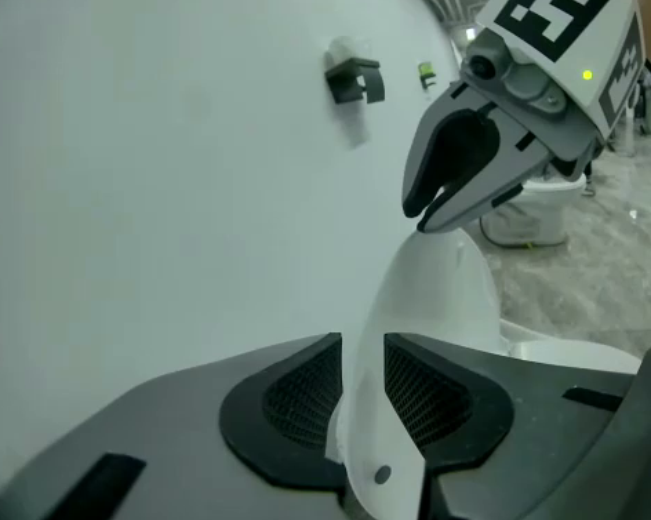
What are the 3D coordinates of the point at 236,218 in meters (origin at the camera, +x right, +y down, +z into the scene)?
(-0.166, -0.073, 0.375)

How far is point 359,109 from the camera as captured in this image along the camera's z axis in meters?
0.603

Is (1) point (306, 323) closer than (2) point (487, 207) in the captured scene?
No

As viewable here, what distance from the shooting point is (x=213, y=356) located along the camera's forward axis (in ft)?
1.164

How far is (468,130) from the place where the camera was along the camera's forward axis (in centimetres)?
11.5

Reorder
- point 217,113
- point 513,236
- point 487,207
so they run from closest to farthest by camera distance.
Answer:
point 487,207 → point 217,113 → point 513,236

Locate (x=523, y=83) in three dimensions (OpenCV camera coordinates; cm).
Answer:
(10.7, -9.7, 5.9)

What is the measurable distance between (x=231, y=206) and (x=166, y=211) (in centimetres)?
11.1

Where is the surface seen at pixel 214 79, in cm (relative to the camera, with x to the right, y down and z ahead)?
(-22.4, -32.5, 29.2)

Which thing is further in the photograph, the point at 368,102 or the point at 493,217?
the point at 493,217

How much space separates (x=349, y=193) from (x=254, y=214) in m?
0.311

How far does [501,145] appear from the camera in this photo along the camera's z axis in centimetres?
8.5

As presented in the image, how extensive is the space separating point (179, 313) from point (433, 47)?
297.2 cm

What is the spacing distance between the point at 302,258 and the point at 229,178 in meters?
0.234

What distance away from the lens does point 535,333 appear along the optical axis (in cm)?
31.8

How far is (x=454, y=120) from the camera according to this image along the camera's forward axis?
11.1cm

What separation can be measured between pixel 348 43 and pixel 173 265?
698 mm

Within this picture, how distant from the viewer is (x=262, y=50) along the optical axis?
33.7 cm

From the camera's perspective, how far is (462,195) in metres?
0.111

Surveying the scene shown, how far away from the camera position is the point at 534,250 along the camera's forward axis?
86.9 cm

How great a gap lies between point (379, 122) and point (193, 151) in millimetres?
700

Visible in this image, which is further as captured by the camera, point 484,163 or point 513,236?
point 513,236

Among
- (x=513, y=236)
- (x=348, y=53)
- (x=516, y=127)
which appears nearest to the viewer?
(x=516, y=127)
